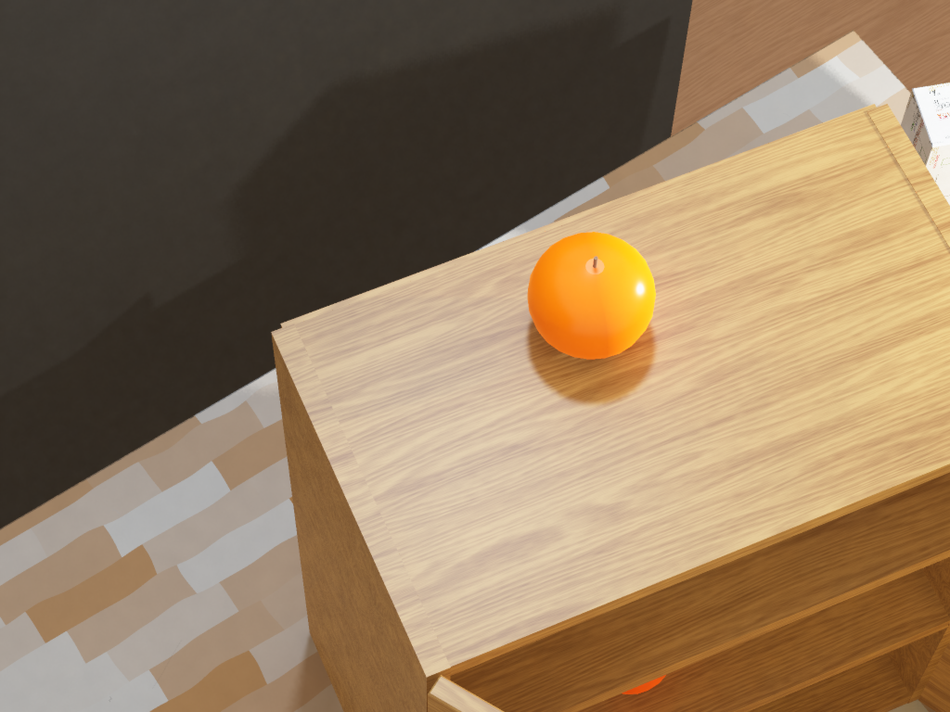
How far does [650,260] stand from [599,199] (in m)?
0.632

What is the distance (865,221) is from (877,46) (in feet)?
5.434

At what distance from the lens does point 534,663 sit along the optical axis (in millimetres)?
1576

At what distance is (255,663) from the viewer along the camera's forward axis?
1.943 m

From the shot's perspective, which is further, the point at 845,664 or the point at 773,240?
the point at 845,664

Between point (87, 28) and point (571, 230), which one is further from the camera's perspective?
point (87, 28)

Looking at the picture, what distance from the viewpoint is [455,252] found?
8.740 feet

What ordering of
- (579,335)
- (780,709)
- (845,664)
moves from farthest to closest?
(780,709) > (845,664) > (579,335)

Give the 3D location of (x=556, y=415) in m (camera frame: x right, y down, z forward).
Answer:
(0.050, 0.037, 1.473)

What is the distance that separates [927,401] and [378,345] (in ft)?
1.122

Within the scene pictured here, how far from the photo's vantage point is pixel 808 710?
1915 millimetres

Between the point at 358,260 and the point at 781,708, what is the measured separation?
81.8 centimetres

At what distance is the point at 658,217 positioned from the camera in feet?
5.052

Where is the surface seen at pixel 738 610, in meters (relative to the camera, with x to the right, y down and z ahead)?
(0.175, 0.169, 1.595)

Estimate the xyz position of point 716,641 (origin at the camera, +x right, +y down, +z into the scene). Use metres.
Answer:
(0.160, 0.189, 1.585)

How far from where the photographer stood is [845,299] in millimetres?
1514

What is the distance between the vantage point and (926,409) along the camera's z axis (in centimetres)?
147.9

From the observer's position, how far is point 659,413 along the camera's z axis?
4.838 ft

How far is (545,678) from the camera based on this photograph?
1.571 m

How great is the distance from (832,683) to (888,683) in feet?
0.147

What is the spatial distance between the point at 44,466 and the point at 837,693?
93.4 centimetres

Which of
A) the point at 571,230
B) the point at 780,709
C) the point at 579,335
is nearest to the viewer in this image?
the point at 579,335
